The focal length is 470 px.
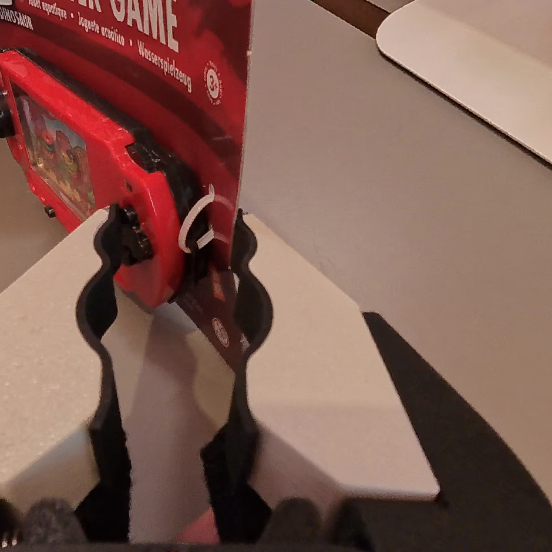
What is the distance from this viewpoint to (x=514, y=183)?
0.213 metres

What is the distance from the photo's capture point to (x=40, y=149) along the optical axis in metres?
0.179

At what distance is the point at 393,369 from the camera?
8.7 cm

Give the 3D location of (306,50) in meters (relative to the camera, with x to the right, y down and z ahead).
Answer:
(0.014, -0.136, 0.288)

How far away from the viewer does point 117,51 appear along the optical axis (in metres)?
0.136

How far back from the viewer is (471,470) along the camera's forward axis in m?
0.073

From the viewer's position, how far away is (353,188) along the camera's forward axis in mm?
226

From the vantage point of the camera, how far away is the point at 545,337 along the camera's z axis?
0.179 metres

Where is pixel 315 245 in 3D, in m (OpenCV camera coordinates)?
(0.014, -0.014, 0.212)

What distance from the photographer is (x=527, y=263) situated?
19.3 cm

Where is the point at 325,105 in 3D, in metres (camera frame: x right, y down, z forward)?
(0.022, -0.092, 0.259)

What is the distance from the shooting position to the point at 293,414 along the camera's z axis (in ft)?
0.248
